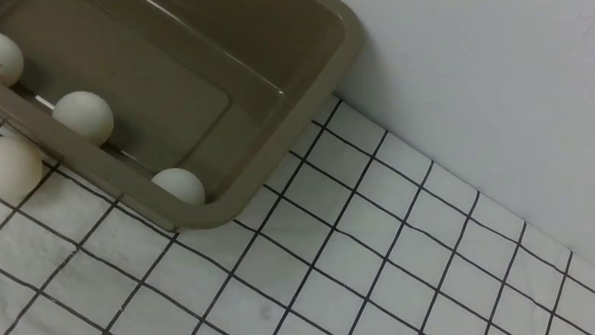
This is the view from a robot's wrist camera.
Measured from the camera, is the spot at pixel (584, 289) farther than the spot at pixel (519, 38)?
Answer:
Yep
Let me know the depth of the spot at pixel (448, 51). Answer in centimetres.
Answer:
Around 52.0 cm.
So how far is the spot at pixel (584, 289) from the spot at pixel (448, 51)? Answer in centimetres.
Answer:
My estimate is 24.5 cm.
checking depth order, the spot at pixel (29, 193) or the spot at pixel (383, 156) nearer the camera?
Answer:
That's the spot at pixel (29, 193).
